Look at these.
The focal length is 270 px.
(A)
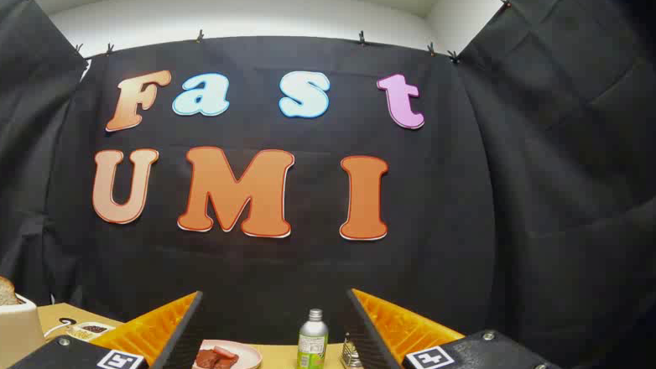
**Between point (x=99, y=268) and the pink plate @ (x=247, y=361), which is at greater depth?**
point (x=99, y=268)

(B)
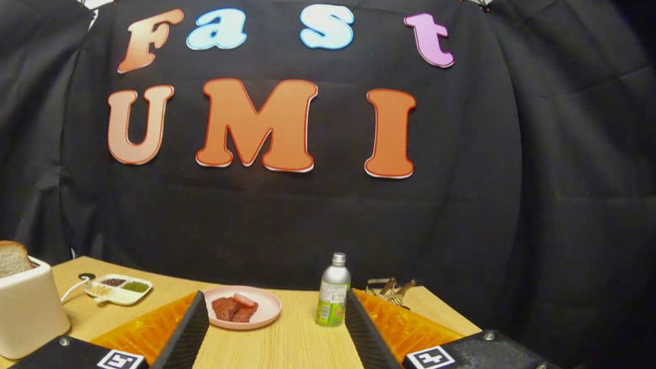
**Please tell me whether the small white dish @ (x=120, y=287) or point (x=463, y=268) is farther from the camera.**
point (x=463, y=268)

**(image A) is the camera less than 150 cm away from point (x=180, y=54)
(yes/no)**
Yes

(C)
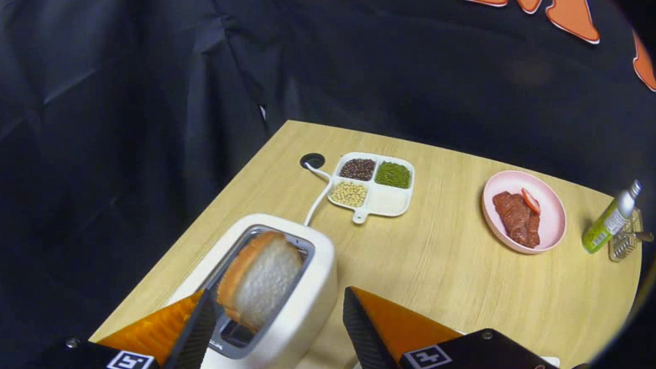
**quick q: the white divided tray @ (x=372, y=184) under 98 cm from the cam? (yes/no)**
Yes

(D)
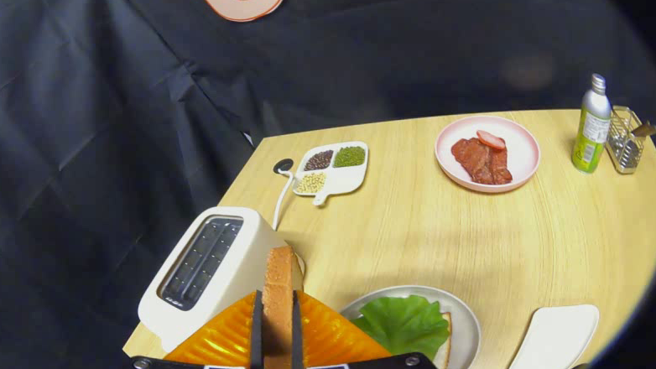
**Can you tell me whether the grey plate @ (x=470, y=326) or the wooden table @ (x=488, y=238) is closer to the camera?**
grey plate

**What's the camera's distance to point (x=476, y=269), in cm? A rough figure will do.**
33

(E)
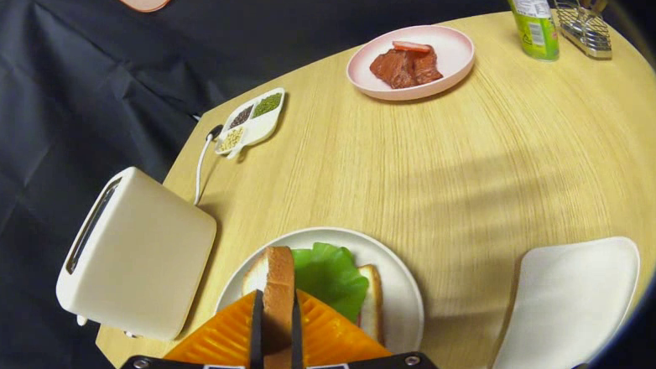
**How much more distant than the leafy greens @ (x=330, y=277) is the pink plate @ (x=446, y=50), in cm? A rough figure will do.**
14

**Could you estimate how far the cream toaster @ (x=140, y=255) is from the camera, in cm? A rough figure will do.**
24

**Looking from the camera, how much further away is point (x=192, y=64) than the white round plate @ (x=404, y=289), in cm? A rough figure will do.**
60

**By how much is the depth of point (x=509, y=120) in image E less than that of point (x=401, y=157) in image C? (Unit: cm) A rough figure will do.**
37

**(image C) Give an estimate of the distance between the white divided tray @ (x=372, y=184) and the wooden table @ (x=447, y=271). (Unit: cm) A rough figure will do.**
24

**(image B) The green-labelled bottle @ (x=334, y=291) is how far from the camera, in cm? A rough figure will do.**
51

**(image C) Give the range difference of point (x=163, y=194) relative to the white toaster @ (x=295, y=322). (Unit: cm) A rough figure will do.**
57

